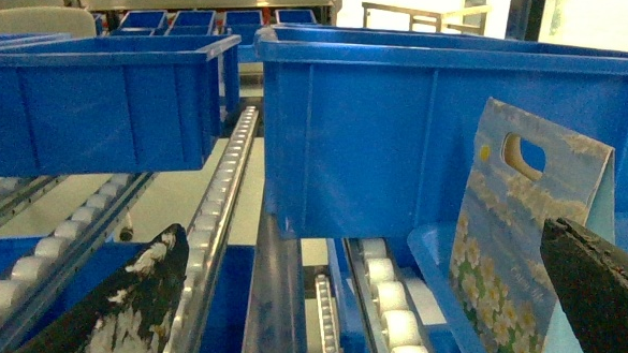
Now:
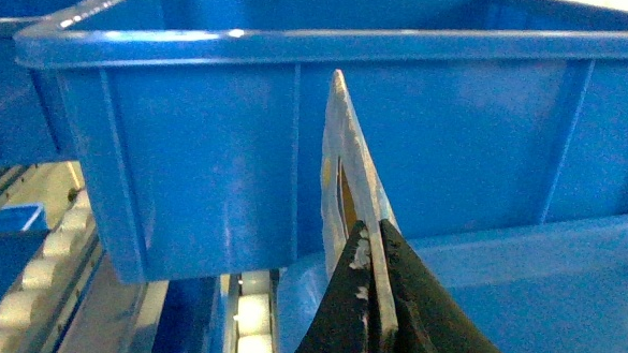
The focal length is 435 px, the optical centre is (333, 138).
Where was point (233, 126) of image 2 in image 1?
[385, 113]
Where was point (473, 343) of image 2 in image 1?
on the gripper
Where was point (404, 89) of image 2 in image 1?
[506, 93]
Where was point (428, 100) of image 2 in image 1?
[522, 103]
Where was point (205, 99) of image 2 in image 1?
[370, 91]
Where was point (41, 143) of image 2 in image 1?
[167, 154]
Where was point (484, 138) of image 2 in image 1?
hidden
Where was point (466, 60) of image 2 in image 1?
[550, 74]
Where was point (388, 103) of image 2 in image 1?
hidden
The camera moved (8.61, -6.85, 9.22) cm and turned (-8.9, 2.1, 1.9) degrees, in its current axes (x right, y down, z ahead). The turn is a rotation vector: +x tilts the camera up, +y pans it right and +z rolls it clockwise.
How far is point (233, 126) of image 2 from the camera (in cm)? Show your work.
Match in image 1: (385, 113)
Lens distortion: small
With the camera's turn undone = (385, 113) rotated by (8.9, -2.1, -1.9) degrees = (368, 43)
Parallax in x = 368 − 233 = 135 px
Pixels from centre = 368 − 333 = 35 px
Depth = (focal length × move right − pixels from centre × move ahead) ÷ parallax = (435 × 8.61 − 35 × 9.22) ÷ 135 = (3745.35 − 322.7) ÷ 135 = 3422.65 ÷ 135 = 25.4 cm
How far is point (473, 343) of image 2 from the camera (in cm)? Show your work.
Match in image 1: it moves with the camera, so can't triangulate
Depth by eye ≈ 6.4 cm
